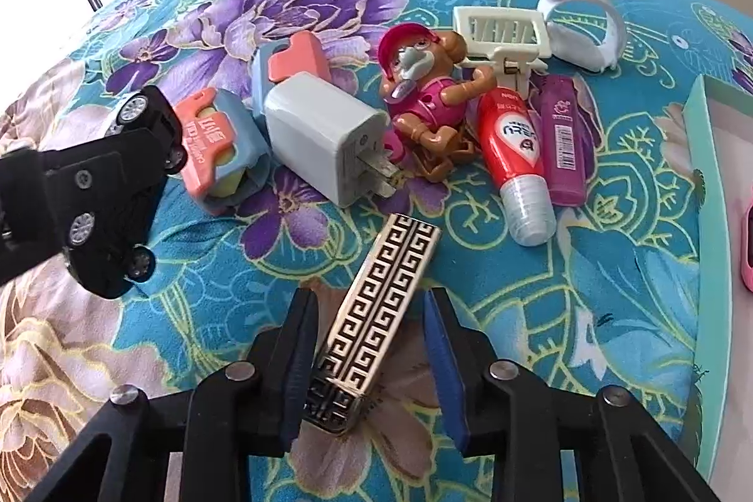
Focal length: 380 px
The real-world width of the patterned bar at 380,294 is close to 1.9 centimetres.
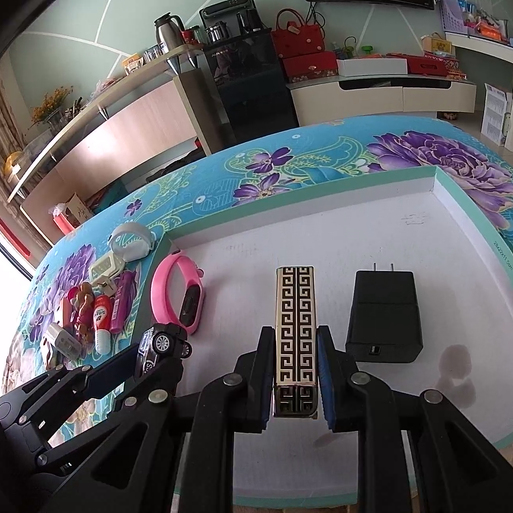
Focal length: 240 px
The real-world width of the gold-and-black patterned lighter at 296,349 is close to 1.8 centimetres.
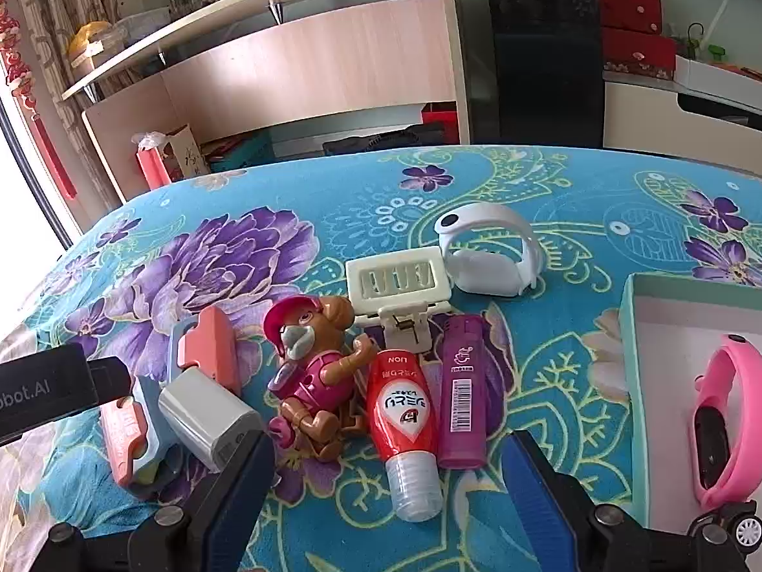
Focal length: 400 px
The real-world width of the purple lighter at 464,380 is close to 1.9 centimetres.
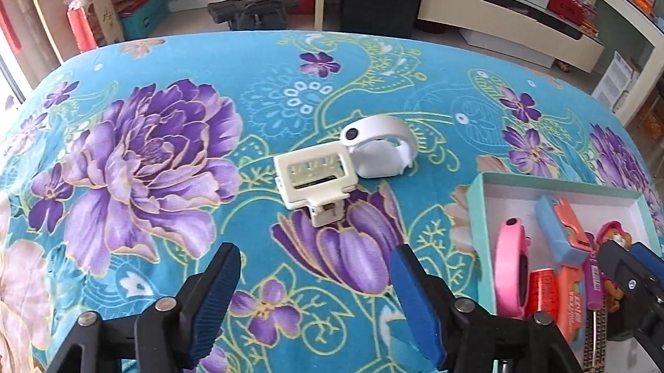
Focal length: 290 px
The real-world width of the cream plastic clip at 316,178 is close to 5.2 centimetres.
